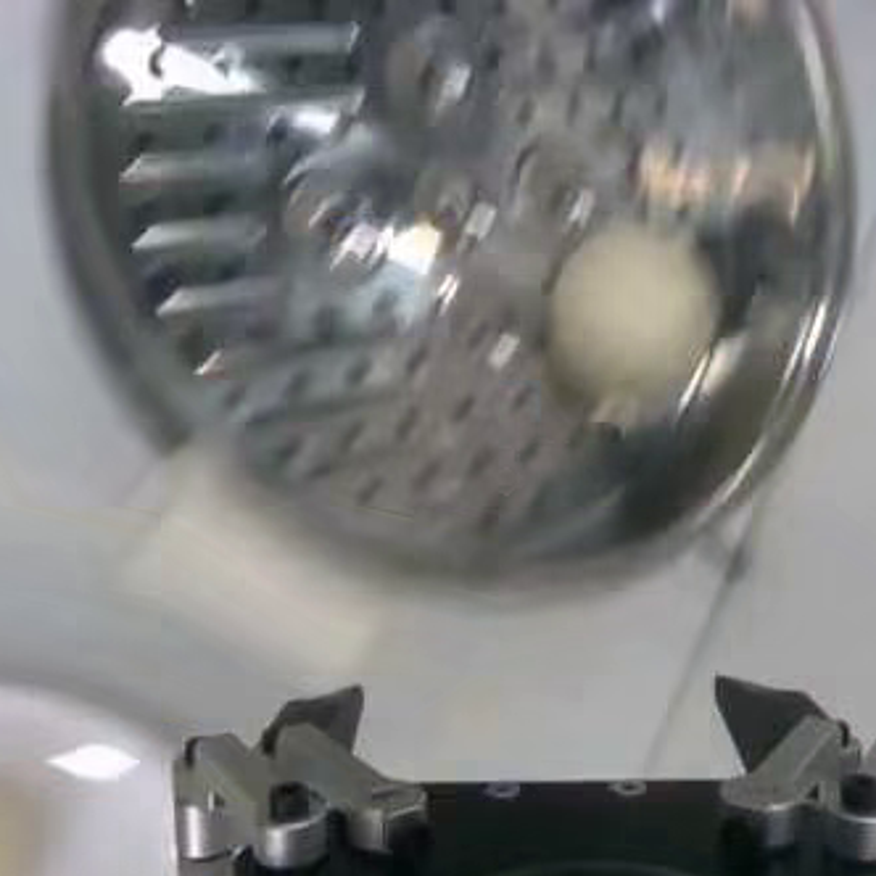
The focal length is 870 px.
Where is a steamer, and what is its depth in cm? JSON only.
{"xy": [315, 344], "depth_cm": 32.9}
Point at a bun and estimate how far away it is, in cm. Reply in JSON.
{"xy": [634, 307], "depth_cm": 33.9}
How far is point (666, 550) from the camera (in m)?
0.308
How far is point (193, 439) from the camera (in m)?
0.306
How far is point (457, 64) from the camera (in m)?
0.349
